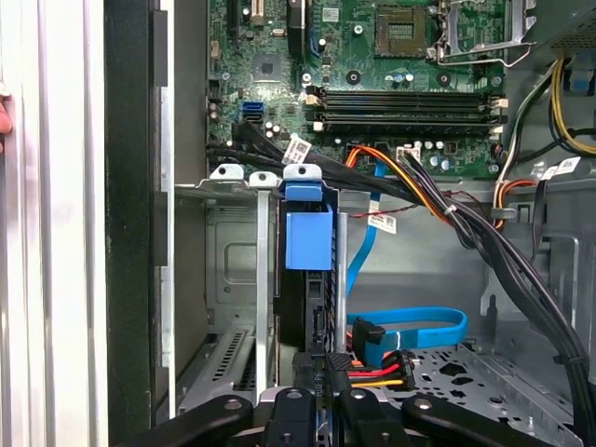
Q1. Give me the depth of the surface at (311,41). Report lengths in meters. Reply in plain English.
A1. Relative to the camera, the surface at (311,41) sits at a depth of 0.290 metres.

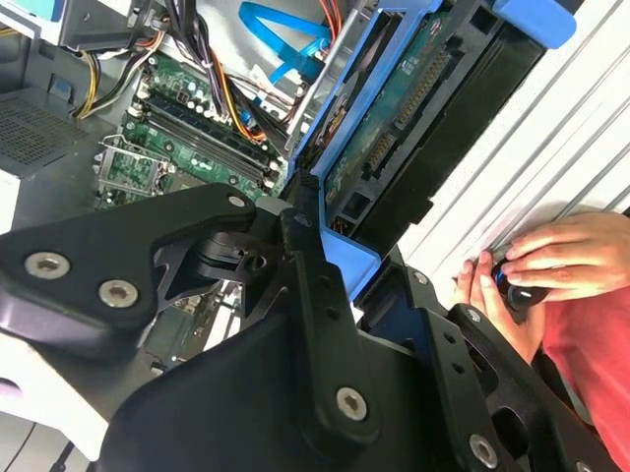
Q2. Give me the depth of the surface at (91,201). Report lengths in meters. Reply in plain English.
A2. Relative to the camera, the surface at (91,201) sits at a depth of 0.448 metres.

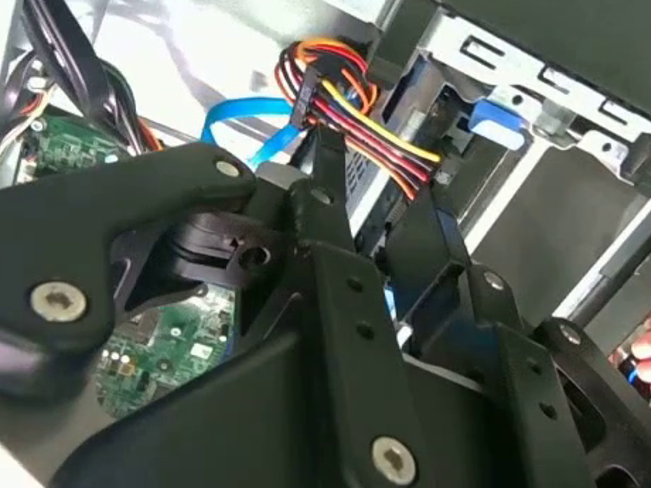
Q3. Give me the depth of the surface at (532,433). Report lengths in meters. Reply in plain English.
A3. Relative to the camera, the surface at (532,433) sits at a depth of 0.078 metres.

